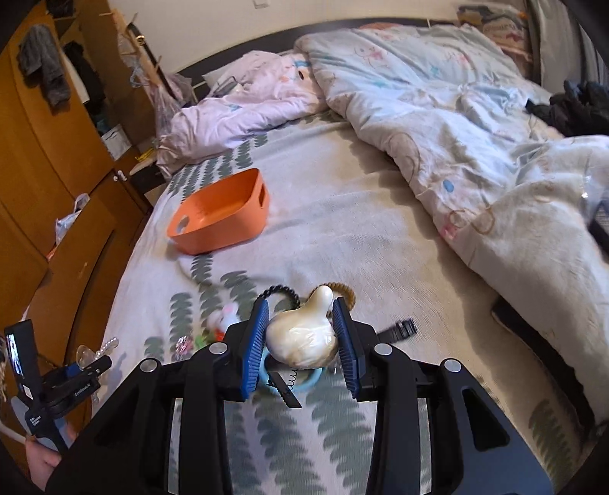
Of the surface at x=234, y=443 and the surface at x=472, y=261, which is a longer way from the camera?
surface at x=472, y=261

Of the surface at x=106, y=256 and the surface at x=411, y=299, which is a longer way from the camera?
surface at x=106, y=256

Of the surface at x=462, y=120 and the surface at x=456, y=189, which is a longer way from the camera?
surface at x=462, y=120

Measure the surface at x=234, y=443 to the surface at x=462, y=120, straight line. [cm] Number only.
60.3

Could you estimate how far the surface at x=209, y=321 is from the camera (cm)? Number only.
28.7

